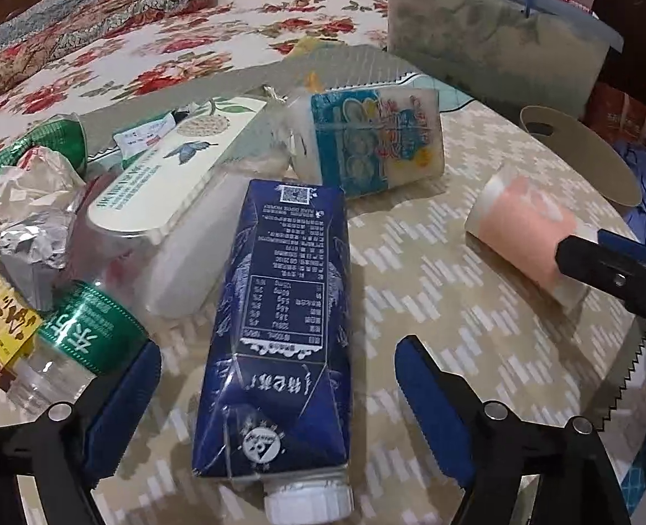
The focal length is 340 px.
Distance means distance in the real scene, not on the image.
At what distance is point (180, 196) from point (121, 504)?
13.4cm

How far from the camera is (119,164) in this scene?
9.36 inches

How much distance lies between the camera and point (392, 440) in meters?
0.13

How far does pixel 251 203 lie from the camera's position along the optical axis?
137 mm

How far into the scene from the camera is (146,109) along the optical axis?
0.31m

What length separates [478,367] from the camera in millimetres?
151

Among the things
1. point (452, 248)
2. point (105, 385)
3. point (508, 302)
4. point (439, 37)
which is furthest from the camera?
point (439, 37)

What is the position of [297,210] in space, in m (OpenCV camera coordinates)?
(-0.010, -0.021, 0.136)

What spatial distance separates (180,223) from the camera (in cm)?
12.0

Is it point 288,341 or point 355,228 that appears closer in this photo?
point 288,341

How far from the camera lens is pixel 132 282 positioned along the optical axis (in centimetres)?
11.1

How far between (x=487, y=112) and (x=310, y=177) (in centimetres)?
27.5

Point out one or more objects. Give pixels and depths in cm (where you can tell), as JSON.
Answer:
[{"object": "clear bottle", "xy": [79, 343]}, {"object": "dark blue carton", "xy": [278, 327], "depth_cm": 10.4}, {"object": "tissue pack", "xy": [376, 139], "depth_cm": 18.8}]

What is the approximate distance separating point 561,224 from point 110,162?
1.087ft

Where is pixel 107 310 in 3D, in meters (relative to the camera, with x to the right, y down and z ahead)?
(-0.076, 0.018, 0.102)

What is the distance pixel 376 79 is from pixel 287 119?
0.830 feet

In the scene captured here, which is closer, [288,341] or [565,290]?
[288,341]

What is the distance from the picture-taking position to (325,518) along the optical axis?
84 millimetres
